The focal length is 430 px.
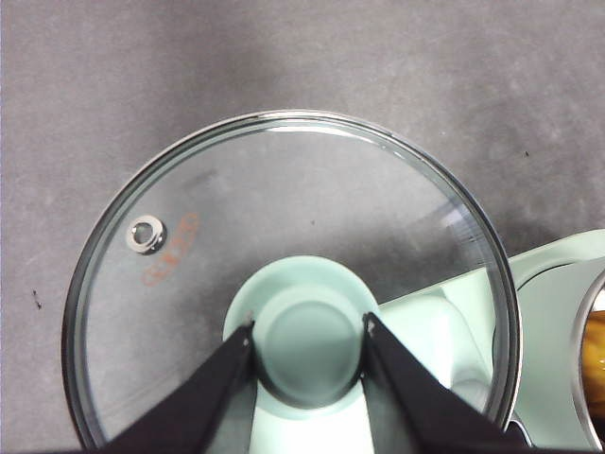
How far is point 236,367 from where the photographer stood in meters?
0.09

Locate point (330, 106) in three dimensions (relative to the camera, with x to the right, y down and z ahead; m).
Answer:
(0.020, -0.116, 0.410)

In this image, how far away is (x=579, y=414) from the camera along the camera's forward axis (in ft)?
0.77

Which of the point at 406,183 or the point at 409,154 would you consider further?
the point at 406,183

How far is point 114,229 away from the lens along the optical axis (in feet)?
0.50

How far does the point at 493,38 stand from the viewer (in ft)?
1.46

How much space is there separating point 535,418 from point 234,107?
341mm

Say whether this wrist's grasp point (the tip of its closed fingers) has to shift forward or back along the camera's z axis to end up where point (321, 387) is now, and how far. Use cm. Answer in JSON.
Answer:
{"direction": "back", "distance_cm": 2.0}

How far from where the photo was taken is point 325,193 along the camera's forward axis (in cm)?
39.0

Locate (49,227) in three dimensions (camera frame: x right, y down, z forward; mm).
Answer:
(-215, 0, 358)

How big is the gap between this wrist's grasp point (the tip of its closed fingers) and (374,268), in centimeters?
26.6

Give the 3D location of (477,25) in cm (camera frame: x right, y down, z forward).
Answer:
(17.4, -21.0, 44.6)

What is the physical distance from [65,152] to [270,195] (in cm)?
17.9

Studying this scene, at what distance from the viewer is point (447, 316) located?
0.960ft

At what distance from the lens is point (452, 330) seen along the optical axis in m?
0.29

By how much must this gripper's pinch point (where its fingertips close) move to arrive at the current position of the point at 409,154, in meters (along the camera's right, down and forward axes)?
(0.039, -0.059, 0.049)

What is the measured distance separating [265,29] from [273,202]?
0.17m

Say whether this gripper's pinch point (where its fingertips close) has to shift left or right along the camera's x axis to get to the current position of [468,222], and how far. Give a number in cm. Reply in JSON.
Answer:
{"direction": "right", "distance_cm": 6.1}

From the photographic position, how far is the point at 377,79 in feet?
1.38

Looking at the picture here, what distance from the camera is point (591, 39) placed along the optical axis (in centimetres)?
45.8

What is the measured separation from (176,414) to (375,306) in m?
0.07

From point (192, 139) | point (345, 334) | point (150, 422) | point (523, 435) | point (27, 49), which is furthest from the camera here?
point (27, 49)

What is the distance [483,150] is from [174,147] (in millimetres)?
341

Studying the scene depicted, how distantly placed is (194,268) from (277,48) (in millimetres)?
224

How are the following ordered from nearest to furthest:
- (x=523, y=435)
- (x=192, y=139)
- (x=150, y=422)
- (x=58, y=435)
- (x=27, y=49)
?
1. (x=150, y=422)
2. (x=192, y=139)
3. (x=523, y=435)
4. (x=58, y=435)
5. (x=27, y=49)

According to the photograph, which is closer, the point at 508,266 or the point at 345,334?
the point at 345,334
